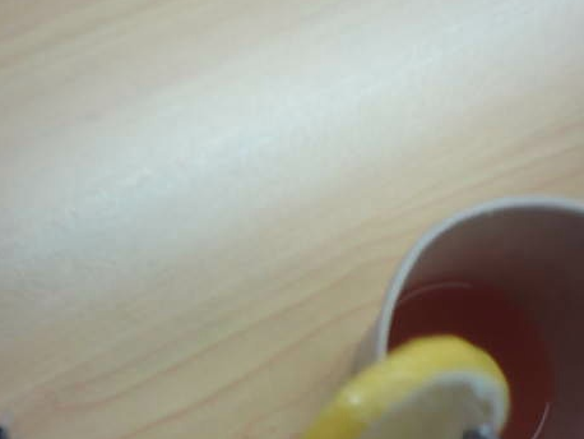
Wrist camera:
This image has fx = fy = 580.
point <496, 401> depth from viewpoint: 11 cm
the lemon slice located at <401, 429> distance to camera: 10 cm
point <191, 438> range from camera: 20 cm
est. distance point <358, 238> to the lemon slice located at <401, 429>: 13 cm
depth of point <158, 114>: 23 cm
